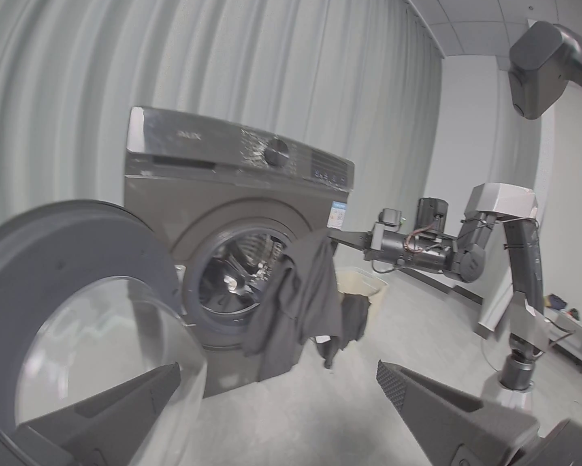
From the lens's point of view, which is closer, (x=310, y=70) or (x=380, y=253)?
(x=380, y=253)

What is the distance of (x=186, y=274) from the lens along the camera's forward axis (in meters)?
0.432

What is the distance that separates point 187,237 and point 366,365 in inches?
40.06

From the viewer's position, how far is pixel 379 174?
5.528 ft

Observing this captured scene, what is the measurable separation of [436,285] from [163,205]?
111.22 inches

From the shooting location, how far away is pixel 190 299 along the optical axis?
17.74 inches

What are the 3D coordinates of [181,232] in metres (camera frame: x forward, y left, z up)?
(0.398, 0.223, 0.005)

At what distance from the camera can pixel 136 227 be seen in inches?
9.03

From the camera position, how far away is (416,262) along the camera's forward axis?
0.340 metres

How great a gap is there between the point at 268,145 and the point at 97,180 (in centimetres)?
72.5

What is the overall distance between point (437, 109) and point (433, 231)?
108.23 inches

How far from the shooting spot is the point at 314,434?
0.522 meters

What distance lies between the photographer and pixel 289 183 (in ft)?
1.678

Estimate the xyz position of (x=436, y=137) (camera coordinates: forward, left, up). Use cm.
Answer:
(217.5, -174.7, 118.6)

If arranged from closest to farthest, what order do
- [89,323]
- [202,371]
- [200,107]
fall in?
[89,323]
[202,371]
[200,107]

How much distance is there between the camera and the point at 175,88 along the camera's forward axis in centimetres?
68.9

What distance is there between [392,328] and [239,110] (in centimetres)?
157.6

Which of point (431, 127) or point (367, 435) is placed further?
point (431, 127)

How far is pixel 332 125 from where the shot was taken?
1244 mm

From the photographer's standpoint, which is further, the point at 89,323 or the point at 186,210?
the point at 186,210

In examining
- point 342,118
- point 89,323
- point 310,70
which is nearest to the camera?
point 89,323

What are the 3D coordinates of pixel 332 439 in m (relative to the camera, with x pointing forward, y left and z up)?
(0.507, -0.159, -0.696)

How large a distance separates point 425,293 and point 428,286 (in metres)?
0.312
